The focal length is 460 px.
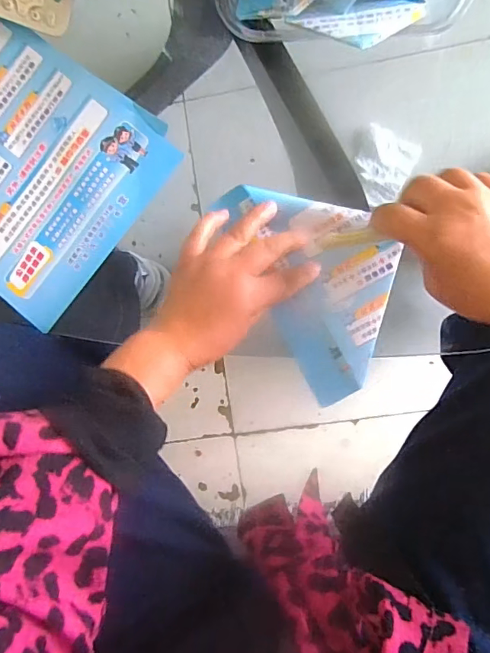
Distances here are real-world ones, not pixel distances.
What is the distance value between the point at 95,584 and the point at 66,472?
7.7cm

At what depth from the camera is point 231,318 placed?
35.6 centimetres

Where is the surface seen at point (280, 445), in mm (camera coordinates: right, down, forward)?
(63, 213, 828)

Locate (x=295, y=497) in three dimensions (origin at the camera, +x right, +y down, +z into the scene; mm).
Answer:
(90, 304, 821)

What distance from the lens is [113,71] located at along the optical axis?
882 millimetres

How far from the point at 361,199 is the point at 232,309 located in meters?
0.164

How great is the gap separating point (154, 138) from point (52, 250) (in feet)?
0.460

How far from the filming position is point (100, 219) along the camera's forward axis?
0.430 meters

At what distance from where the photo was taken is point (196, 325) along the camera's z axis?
0.351m

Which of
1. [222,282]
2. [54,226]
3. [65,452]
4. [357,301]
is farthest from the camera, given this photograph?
[54,226]

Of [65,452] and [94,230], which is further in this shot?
[94,230]

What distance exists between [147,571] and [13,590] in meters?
0.171

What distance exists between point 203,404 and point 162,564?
448 mm

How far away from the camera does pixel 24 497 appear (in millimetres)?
271

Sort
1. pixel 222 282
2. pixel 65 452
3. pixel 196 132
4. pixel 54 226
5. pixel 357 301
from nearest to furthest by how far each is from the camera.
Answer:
pixel 65 452
pixel 222 282
pixel 357 301
pixel 54 226
pixel 196 132

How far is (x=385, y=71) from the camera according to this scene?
76.9 centimetres

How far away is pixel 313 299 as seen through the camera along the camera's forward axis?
0.400 m

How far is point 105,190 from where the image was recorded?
429 millimetres

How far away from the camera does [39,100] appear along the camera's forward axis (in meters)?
0.437

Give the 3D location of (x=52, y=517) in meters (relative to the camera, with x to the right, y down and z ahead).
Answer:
(-0.110, 0.110, 0.267)

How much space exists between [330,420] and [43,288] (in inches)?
21.40

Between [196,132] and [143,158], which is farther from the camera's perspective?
[196,132]
